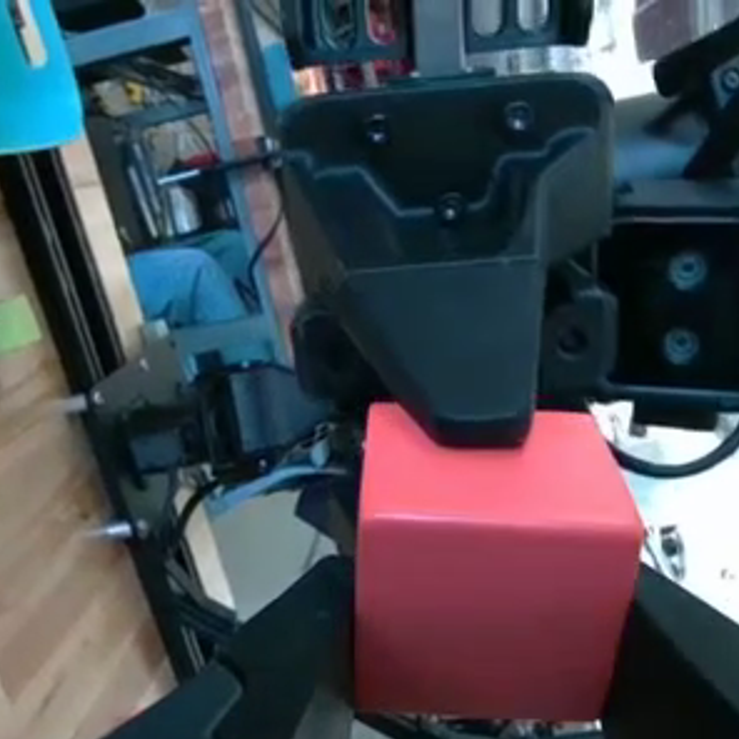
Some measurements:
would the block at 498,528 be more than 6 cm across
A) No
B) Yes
A
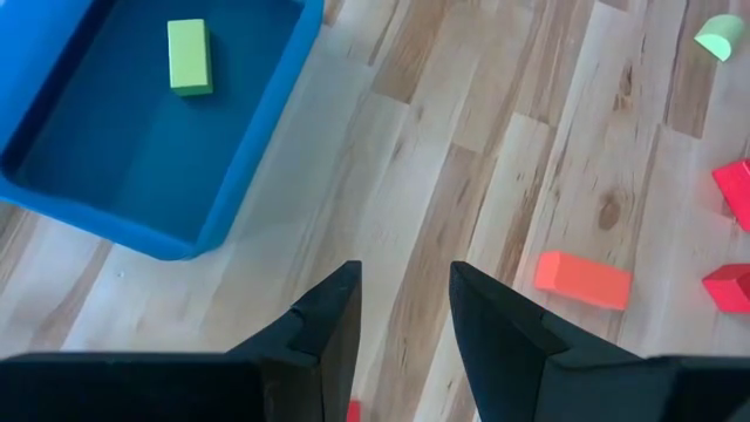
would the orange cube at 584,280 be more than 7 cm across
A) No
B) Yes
A
